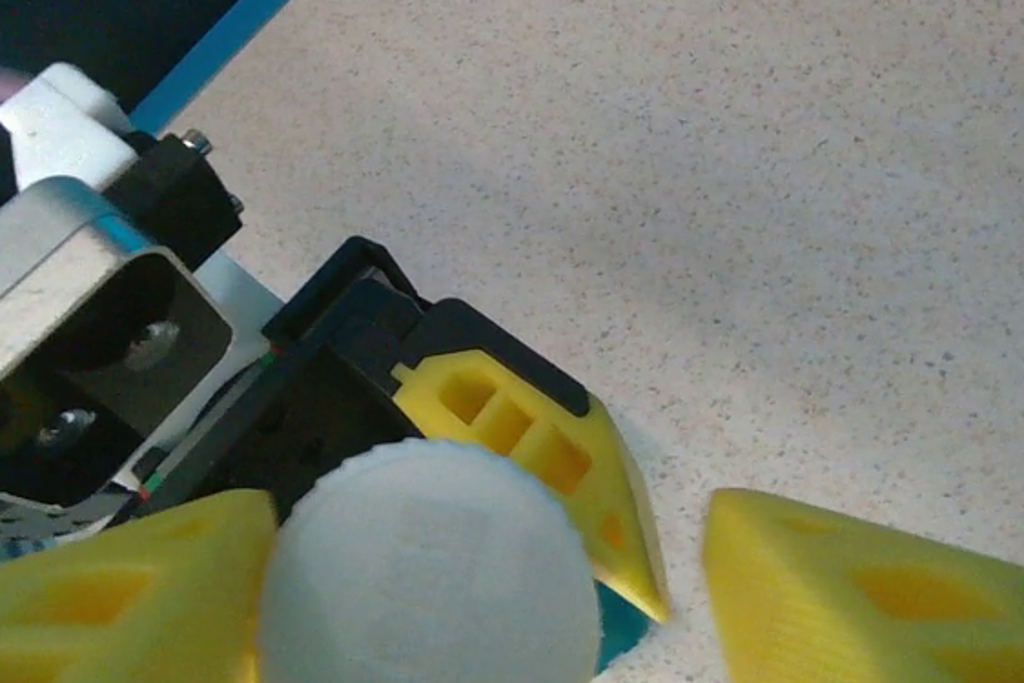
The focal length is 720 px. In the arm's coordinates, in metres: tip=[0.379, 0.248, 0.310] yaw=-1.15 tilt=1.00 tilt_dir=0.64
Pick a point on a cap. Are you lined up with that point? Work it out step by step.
Cap: at (430, 572)
Going straight down, the gripper lands at: (490, 525)
Gap right in the image ≈ -0.004 m
Gap up in the image ≈ -0.007 m
Image right, in the arm's axes = (cos(yaw), sin(yaw)) = (cos(-1.15), sin(-1.15)) = (0.408, -0.913)
Image up, in the arm's axes = (-sin(yaw), cos(yaw)) = (0.913, 0.408)
Move = gap right · image right + gap up · image up = -0.004 · (0.408, -0.913) + (-0.007) · (0.913, 0.408) = (-0.008, 0.001) m
New position = tip + move = (0.379, 0.248) + (-0.008, 0.001) = (0.371, 0.249) m
Length of the move = √((-0.008)² + 0.001²) = 0.008 m
Lined up (within 0.02 m)? 0.008 < 0.02, so yes
